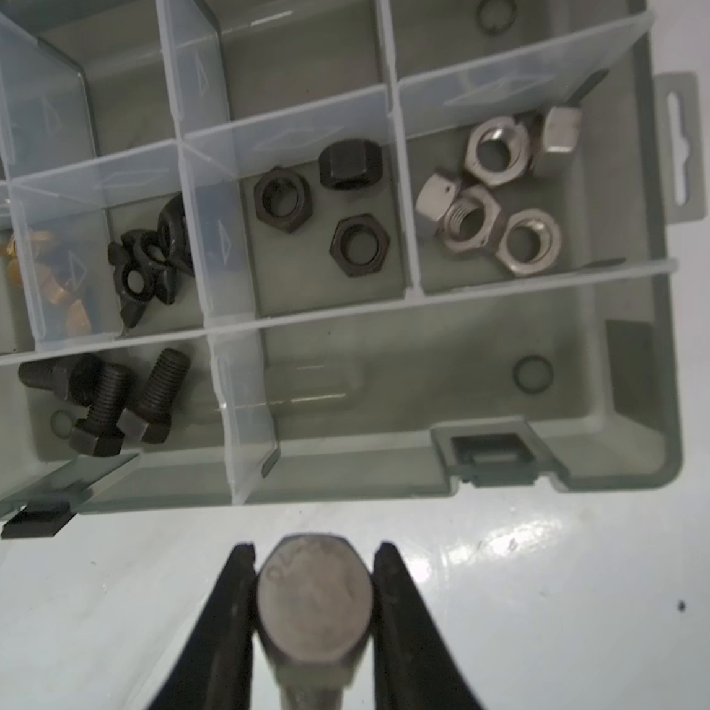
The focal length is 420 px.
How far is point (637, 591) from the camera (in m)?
0.18
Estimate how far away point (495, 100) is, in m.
0.15
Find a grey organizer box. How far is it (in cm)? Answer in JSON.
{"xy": [83, 100], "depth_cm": 20.9}
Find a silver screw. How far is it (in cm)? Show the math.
Position in the image: (314, 578)
Edge pixels: (259, 627), (369, 627)
Size in the image = 369 - 259 = 110 px
True size ≈ 1.8 cm
Distance from the camera = focal length · true size / size in the image = 420 · 1.8 / 110 = 6.9 cm
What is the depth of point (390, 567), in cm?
7.6
